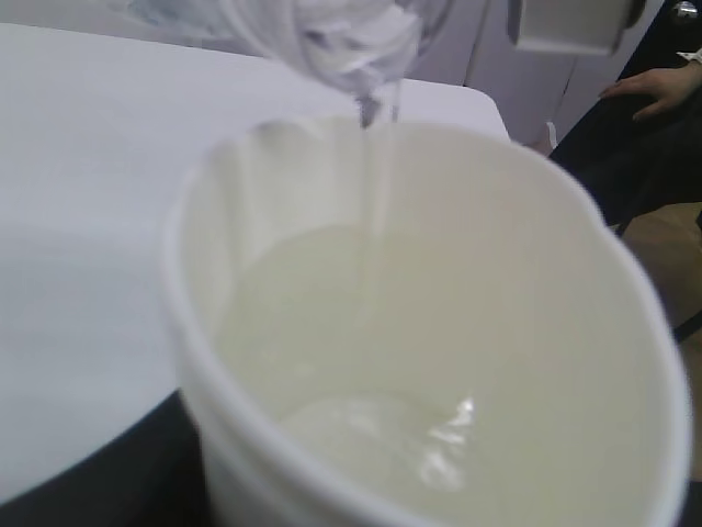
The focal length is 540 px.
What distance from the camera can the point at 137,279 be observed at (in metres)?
0.268

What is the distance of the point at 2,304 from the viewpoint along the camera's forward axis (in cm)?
24.6

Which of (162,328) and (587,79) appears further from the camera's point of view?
(587,79)

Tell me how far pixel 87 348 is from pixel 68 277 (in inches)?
1.92

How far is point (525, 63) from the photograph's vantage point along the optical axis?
1243 mm

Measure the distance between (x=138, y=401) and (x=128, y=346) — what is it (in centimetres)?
3.0

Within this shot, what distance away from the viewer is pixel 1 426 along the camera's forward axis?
20.1 cm

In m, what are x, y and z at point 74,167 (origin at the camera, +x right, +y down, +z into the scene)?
(-0.171, -0.048, 0.336)

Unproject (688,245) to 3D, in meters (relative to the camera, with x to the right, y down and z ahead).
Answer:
(0.963, 0.000, 1.556)

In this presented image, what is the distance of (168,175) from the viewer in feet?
1.127

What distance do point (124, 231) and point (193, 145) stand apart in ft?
0.336

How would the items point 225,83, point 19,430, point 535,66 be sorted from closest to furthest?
point 19,430 < point 225,83 < point 535,66

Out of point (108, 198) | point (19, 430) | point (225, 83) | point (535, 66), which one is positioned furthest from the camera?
point (535, 66)

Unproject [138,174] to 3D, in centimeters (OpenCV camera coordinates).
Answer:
(-13.3, -4.5, 34.0)

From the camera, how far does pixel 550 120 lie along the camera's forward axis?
4.430 feet

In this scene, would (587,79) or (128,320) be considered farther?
(587,79)

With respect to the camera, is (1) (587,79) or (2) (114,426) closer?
(2) (114,426)

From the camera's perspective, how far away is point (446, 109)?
0.480 meters

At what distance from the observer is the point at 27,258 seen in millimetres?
270

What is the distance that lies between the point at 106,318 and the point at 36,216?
9.1 centimetres

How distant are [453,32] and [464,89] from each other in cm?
73.4

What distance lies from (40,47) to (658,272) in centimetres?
147.3

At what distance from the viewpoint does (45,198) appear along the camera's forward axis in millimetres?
309
